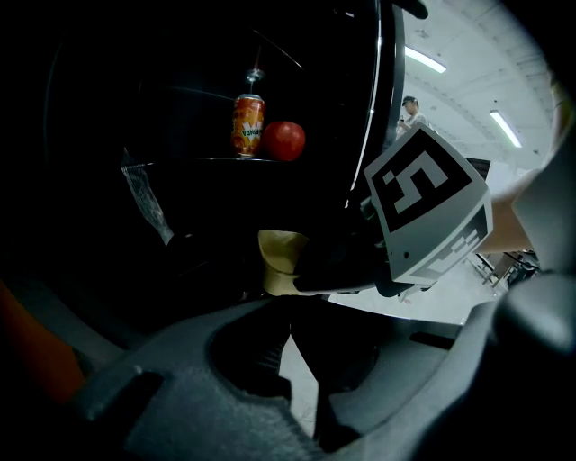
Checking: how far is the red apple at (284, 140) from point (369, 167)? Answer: about 15.7cm
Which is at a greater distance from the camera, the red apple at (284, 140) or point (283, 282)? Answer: the red apple at (284, 140)
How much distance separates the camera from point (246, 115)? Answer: about 18.7cm
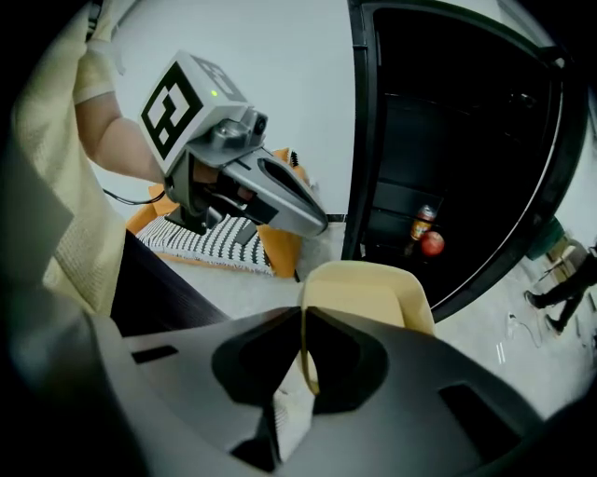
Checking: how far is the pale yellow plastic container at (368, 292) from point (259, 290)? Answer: about 80.7cm
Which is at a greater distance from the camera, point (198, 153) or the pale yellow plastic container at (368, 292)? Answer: the pale yellow plastic container at (368, 292)
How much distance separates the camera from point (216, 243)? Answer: about 66.3cm
